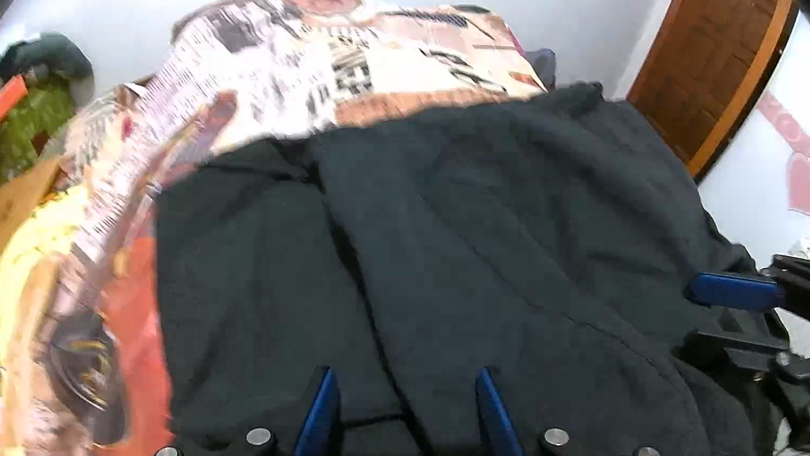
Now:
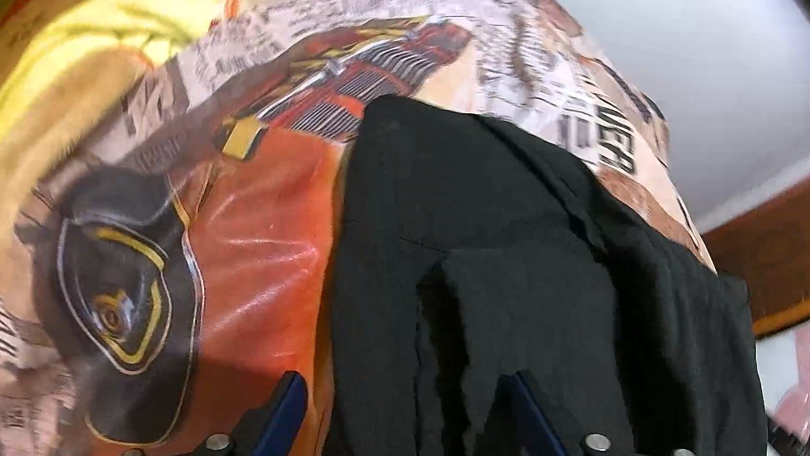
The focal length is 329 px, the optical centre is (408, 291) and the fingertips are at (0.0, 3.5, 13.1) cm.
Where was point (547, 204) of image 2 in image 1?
[246, 181]
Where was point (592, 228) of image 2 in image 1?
[293, 167]
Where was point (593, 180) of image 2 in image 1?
[275, 141]
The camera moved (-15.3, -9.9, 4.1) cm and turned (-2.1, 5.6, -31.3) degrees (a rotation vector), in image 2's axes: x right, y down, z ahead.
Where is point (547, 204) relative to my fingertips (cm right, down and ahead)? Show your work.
Same point in image 1: (246, 181)
Lens distortion: too large to triangulate
Estimated depth ≈ 16.1 cm
Right of the camera ≈ 7.5 cm
Down from the camera ≈ -4.7 cm
Offset = (right, down, depth) - fingertips = (7.5, -4.7, 16.1) - (0.0, 3.5, 13.1) = (7.5, -8.2, 3.0) cm
Would the fingertips close on that exact spot? no
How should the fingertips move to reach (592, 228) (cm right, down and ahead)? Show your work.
Same point in image 1: (293, 167)
Lens distortion: too large to triangulate
Estimated depth ≈ 16.2 cm
Right of the camera ≈ 10.4 cm
Down from the camera ≈ -3.6 cm
Offset = (right, down, depth) - fingertips = (10.4, -3.6, 16.2) - (0.0, 3.5, 13.1) = (10.4, -7.1, 3.1) cm
Would the fingertips close on that exact spot? no
